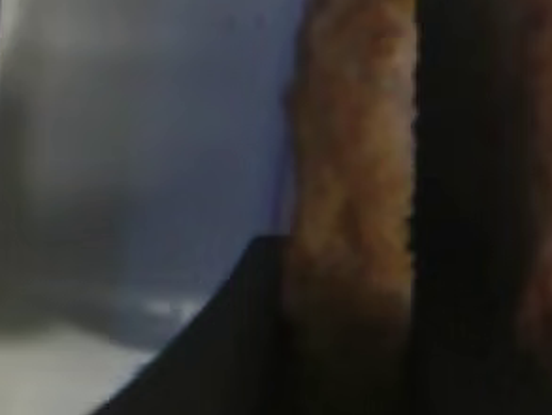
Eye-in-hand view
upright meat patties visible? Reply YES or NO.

YES

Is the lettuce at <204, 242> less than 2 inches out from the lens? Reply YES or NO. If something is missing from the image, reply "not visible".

not visible

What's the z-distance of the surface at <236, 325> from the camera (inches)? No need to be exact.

4 inches

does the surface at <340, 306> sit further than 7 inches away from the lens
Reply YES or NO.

NO

